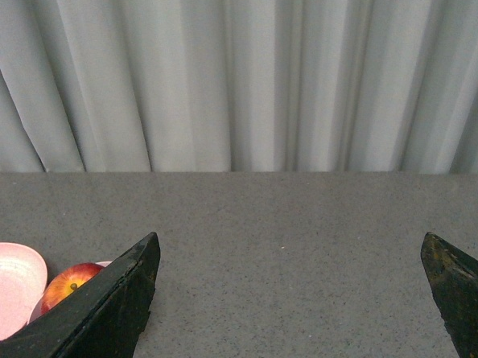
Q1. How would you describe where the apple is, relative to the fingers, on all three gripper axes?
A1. left 21.0 centimeters, down 20.4 centimeters and forward 15.7 centimeters

